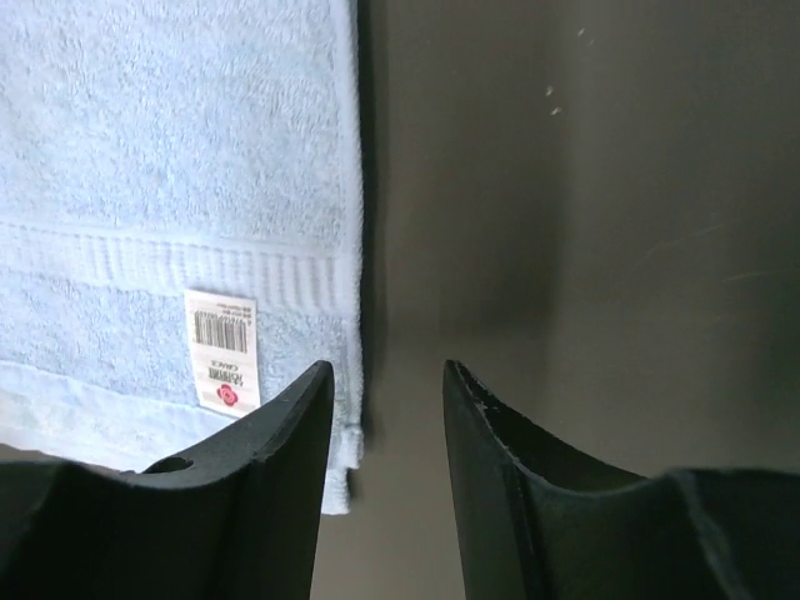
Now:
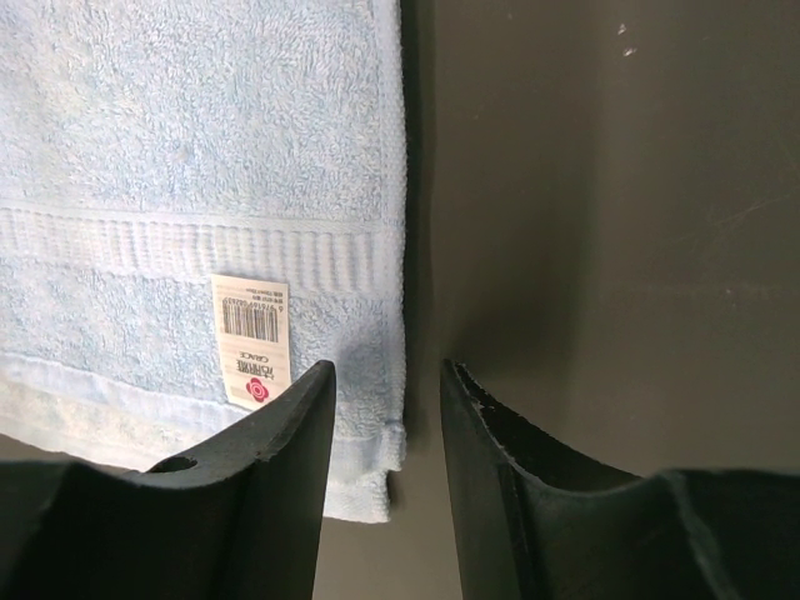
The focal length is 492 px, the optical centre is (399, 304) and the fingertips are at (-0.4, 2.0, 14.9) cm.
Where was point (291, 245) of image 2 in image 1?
[259, 265]
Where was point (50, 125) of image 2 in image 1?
[24, 143]
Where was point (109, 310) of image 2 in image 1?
[84, 319]
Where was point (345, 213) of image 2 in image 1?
[308, 239]
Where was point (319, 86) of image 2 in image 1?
[284, 126]
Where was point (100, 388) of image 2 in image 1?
[75, 391]
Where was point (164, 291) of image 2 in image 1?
[138, 303]
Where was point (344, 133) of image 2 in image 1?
[307, 168]
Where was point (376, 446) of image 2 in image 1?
[336, 446]
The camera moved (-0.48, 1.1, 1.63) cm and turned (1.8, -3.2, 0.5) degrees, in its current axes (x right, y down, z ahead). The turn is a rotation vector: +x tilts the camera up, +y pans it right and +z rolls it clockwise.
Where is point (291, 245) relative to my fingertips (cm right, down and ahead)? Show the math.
Same point in image 1: (259, 265)
Lens distortion: small
With the camera's turn undone = (259, 265) rotated by (-1.8, 3.2, -0.5) degrees = (288, 282)
Disparity in y = 282 - 245 = 37 px
Pixels from centre = 282 - 304 = -22 px
Depth = (focal length * move down - pixels from centre * move ahead) / disparity = (492 * 1.1 - (-22) * 1.63) / 37 = (541.2 - (-35.86)) / 37 = 577.06 / 37 = 15.6 cm
Right of the camera = (x - centre x) * depth / focal length = (291 - 399) * 15.6 / 492 = -3.4 cm
Down from the camera = (y - centre y) * depth / focal length = (245 - 304) * 15.6 / 492 = -1.9 cm
Offset = (right, down, depth) - fingertips = (-3.4, -1.9, 15.6) - (-0.4, 2.0, 14.9) = (-3.0, -3.9, 0.7) cm
Between the fingers? no
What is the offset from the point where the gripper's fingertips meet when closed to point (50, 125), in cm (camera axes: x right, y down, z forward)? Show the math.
Same point in image 1: (24, 143)
Lens distortion: small
With the camera's turn undone = (24, 143) rotated by (-1.8, 3.2, -0.5) degrees = (68, 169)
Disparity in y = 169 - 125 = 44 px
Pixels from centre = 169 - 304 = -135 px
Depth = (focal length * move down - pixels from centre * move ahead) / disparity = (492 * 1.1 - (-135) * 1.63) / 44 = (541.2 - (-220.05)) / 44 = 761.25 / 44 = 17.3 cm
Right of the camera ≈ -12.5 cm
Down from the camera ≈ -6.4 cm
Offset = (right, down, depth) - fingertips = (-12.5, -6.4, 17.3) - (-0.4, 2.0, 14.9) = (-12.1, -8.4, 2.4) cm
Between the fingers? no
